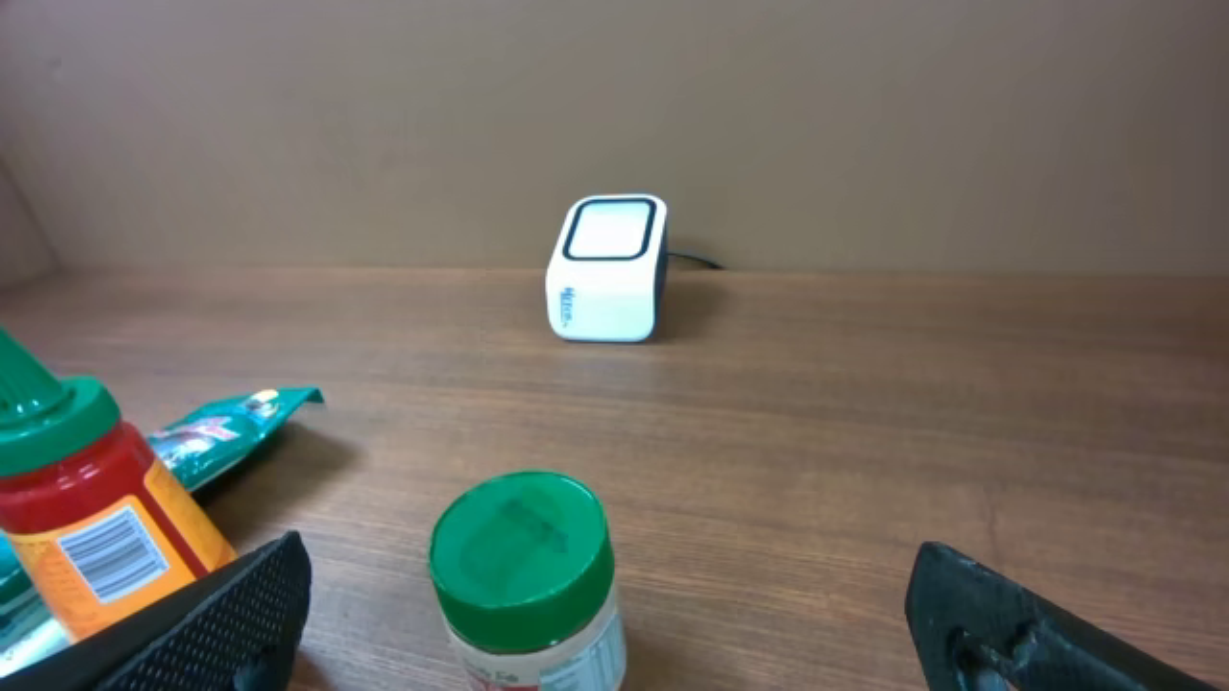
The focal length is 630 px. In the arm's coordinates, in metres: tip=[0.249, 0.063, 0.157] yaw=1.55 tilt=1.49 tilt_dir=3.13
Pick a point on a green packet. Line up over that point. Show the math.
Green packet: pixel (212, 440)
Spot straight below the gripper: below the image
Offset right in the image ≈ -0.254 m
Offset up in the image ≈ 0.227 m
Image right, in the arm's axes = (cos(yaw), sin(yaw)) = (cos(1.55), sin(1.55)) = (0.021, 1.000)
Image up, in the arm's axes = (-sin(yaw), cos(yaw)) = (-1.000, 0.021)
Move = offset right × image right + offset up × image up = -0.254 × (0.021, 1.000) + 0.227 × (-1.000, 0.021) = (-0.232, -0.249) m
Goal = tip + move = (0.249, 0.063) + (-0.232, -0.249) = (0.017, -0.186) m
Length of the move = √((-0.232)² + (-0.249)²) = 0.340 m
Lined up already (within 0.02 m)? 0.340 ≥ 0.02, so no
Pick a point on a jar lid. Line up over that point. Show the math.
Jar lid: pixel (523, 555)
Spot straight below the gripper: below the image
Offset right in the image ≈ -0.039 m
Offset up in the image ≈ 0.085 m
Image right, in the arm's axes = (cos(yaw), sin(yaw)) = (cos(1.55), sin(1.55)) = (0.021, 1.000)
Image up, in the arm's axes = (-sin(yaw), cos(yaw)) = (-1.000, 0.021)
Move = offset right × image right + offset up × image up = -0.039 × (0.021, 1.000) + 0.085 × (-1.000, 0.021) = (-0.086, -0.037) m
Goal = tip + move = (0.249, 0.063) + (-0.086, -0.037) = (0.163, 0.026) m
Length of the move = √((-0.086)² + (-0.037)²) = 0.094 m
Lined up already (within 0.02 m)? 0.094 ≥ 0.02, so no
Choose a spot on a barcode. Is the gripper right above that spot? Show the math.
Barcode: pixel (112, 553)
Spot straight below the gripper: below the image
Offset right in the image ≈ -0.213 m
Offset up in the image ≈ 0.109 m
Image right, in the arm's axes = (cos(yaw), sin(yaw)) = (cos(1.55), sin(1.55)) = (0.021, 1.000)
Image up, in the arm's axes = (-sin(yaw), cos(yaw)) = (-1.000, 0.021)
Move = offset right × image right + offset up × image up = -0.213 × (0.021, 1.000) + 0.109 × (-1.000, 0.021) = (-0.113, -0.211) m
Goal = tip + move = (0.249, 0.063) + (-0.113, -0.211) = (0.136, -0.148) m
Length of the move = √((-0.113)² + (-0.211)²) = 0.239 m
Lined up (within 0.02 m)? 0.239 ≥ 0.02, so no
